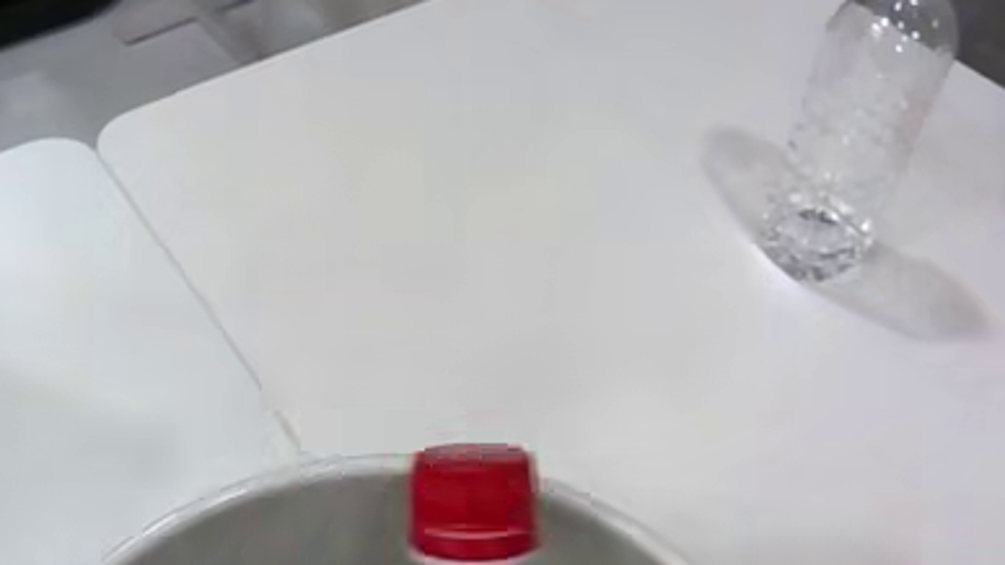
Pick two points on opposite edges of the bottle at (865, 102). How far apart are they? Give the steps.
Real size ~ 6.4 cm
Edges: (812, 79), (921, 127)
Apparent size = sqrt((921 - 812)**2 + (127 - 79)**2) = 119 px
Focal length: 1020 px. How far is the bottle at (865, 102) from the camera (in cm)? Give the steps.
Distance from the camera = focal length * real size / apparent size = 1020 * 6.4 / 119 = 54.9 cm
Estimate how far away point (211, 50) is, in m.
2.146
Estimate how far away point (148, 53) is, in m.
2.137
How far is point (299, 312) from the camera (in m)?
0.627
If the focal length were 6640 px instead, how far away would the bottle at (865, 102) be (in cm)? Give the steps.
Distance from the camera = focal length * real size / apparent size = 6640 * 6.4 / 119 = 357.1 cm
